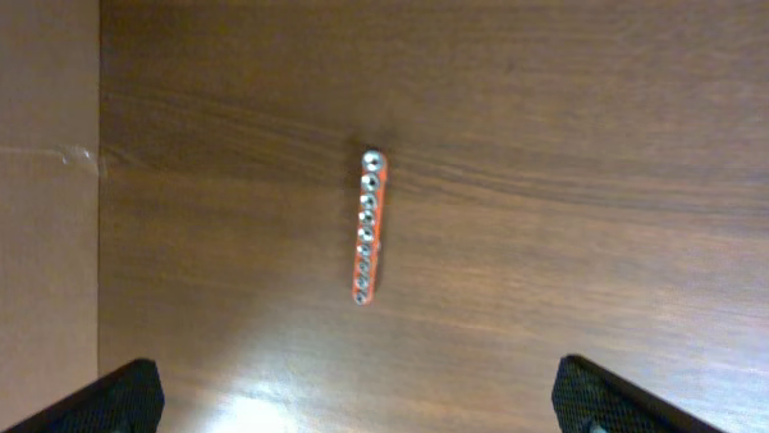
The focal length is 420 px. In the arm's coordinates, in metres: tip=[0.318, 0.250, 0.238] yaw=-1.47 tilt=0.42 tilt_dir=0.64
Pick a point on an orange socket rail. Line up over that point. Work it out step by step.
Orange socket rail: pixel (375, 162)
Where the gripper would land: (428, 245)
Gap right in the picture ≈ -0.040 m
Gap up in the picture ≈ 0.065 m
Picture right, in the arm's axes = (cos(yaw), sin(yaw)) = (cos(-1.47), sin(-1.47)) = (0.101, -0.995)
Picture up, in the arm's axes = (-sin(yaw), cos(yaw)) = (0.995, 0.101)
Move = gap right × picture right + gap up × picture up = -0.040 × (0.101, -0.995) + 0.065 × (0.995, 0.101) = (0.061, 0.046) m
Target = tip + move = (0.318, 0.250) + (0.061, 0.046) = (0.379, 0.296) m
Distance to move = √(0.061² + 0.046²) = 0.076 m
Lined up to begin with (within 0.02 m)? 0.076 ≥ 0.02, so no
